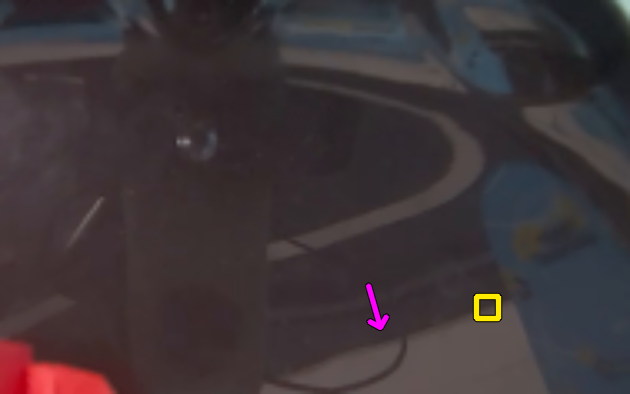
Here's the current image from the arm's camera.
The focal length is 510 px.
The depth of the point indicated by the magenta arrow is 87 mm.
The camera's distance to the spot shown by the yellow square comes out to 94 mm.
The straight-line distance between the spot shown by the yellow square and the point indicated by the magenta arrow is 20 mm.
